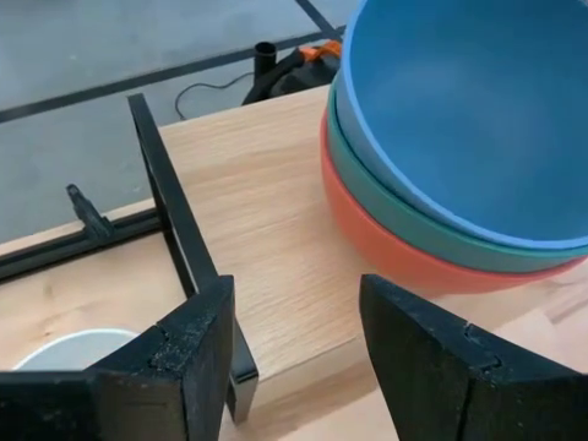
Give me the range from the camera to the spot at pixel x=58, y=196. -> About 144.7 cm
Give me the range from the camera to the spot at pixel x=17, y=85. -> About 177.3 cm
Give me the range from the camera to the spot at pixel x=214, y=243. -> About 24.5 cm
